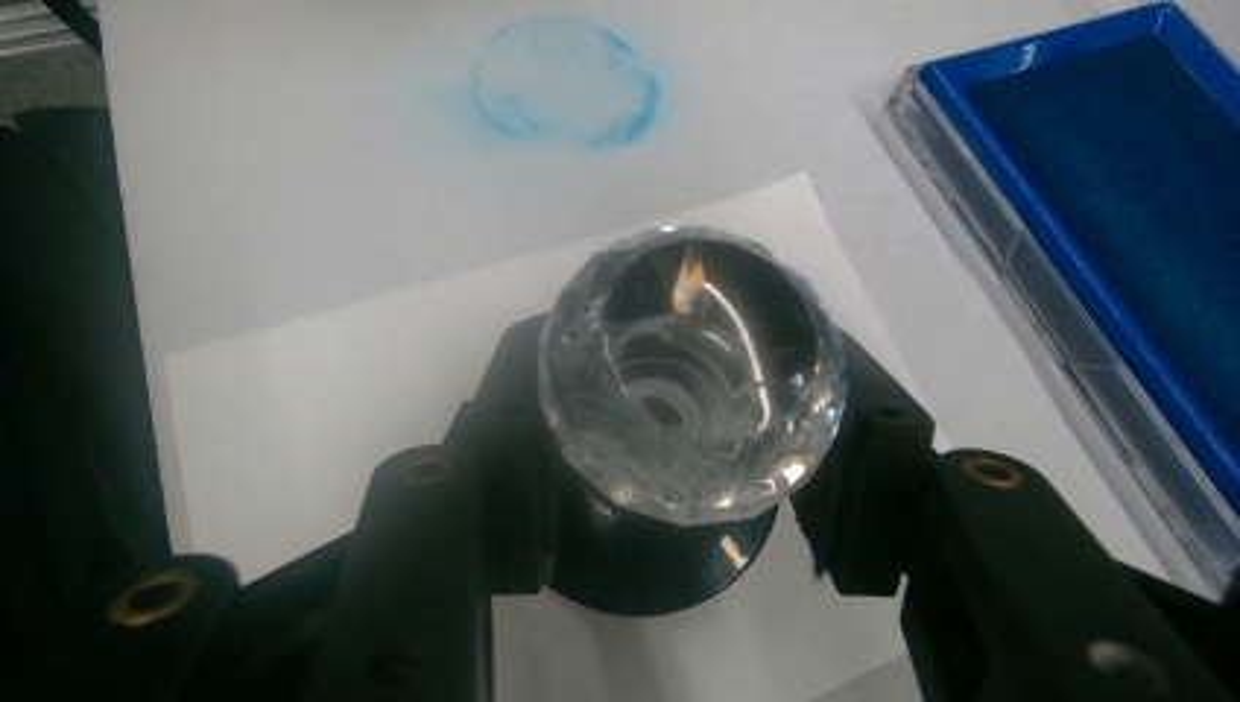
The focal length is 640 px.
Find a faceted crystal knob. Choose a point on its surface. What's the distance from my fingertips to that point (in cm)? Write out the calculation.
Where the fingertips would meet: at (668, 399), depth ≈ 11.2 cm
Faceted crystal knob: at (694, 384), depth ≈ 8.9 cm
Ahead = object depth - fingertip depth = 8.9 - 11.2 = -2.3 cm
Right of the fingertips ≈ 0.2 cm
Down from the fingertips ≈ -0.4 cm
Distance = √(ahead² + right² + down²) = √((-2.3)² + 0.2² + (-0.4)²) = 2.3 cm
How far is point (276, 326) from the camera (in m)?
0.133
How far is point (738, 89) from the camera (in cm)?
16.9
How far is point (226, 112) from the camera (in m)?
0.151
